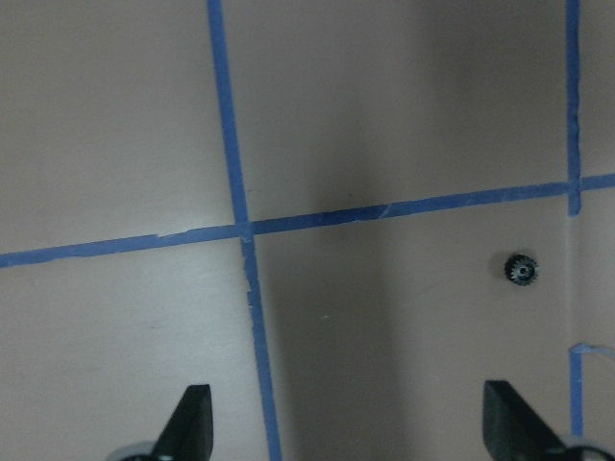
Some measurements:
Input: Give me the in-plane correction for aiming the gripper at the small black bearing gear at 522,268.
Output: Shift it 5.6 inches right and 0.4 inches up.
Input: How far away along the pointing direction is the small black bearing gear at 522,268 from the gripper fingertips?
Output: I'd say 6.8 inches.
